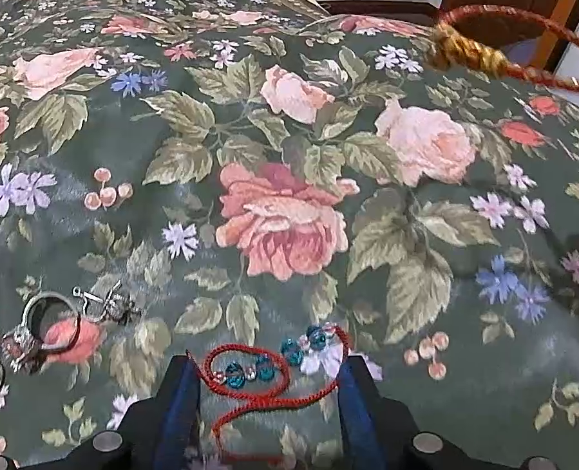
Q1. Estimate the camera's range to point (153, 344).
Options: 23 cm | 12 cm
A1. 12 cm

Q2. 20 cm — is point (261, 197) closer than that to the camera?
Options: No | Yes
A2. Yes

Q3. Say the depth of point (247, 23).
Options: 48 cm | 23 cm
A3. 48 cm

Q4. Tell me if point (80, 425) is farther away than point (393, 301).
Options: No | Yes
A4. No

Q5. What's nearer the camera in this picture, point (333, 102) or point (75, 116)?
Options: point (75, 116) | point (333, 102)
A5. point (75, 116)

